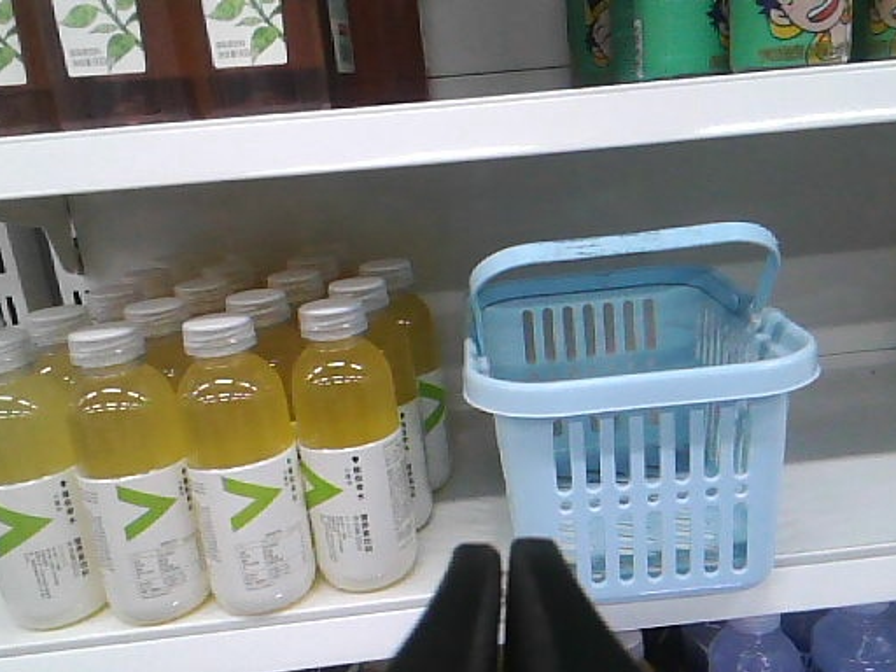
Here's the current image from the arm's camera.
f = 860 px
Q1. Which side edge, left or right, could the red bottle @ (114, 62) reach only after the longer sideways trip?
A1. right

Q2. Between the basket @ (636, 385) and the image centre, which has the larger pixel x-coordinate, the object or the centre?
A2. the object

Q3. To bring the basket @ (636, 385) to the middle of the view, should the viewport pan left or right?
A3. right

